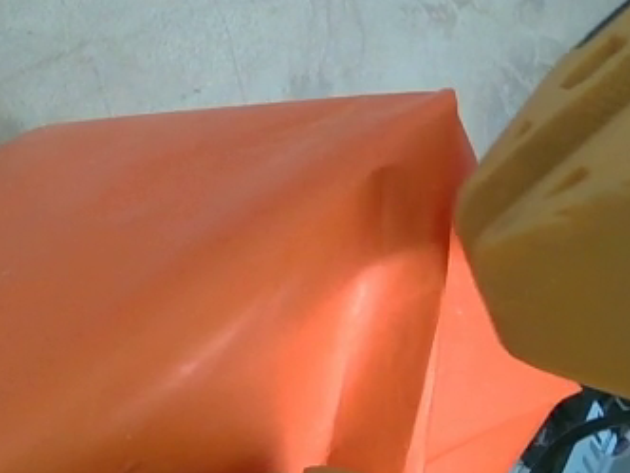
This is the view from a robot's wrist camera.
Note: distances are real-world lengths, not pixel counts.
I want to know how far pixel [346, 200] is from pixel [141, 378]. Roughly is fine. -> About 4cm, straight-line.
Between the paper near [107, 331] and pixel [562, 6], how far is it? Roughly is fine. -> roughly 44cm
Along the viewing direction, how far away is the paper near [107, 331]? Roughly is fine. -> The camera is 8cm from the paper near [107, 331].
Pixel [141, 378] — depth? Roughly is fine. -> I'd estimate 8cm.
Please give distance of pixel [627, 270] from pixel [574, 401]. Roughly is fine. -> Around 38cm, point to point.
I want to know how far pixel [574, 401] is from the camera. Roughly is fine. -> 42cm, roughly.
Checking: how far is pixel [562, 6] from my camera right now? Roughly is fine. -> Approximately 46cm.
Could you figure out which of pixel [346, 200] and pixel [617, 348] is farther away? -> That's pixel [346, 200].
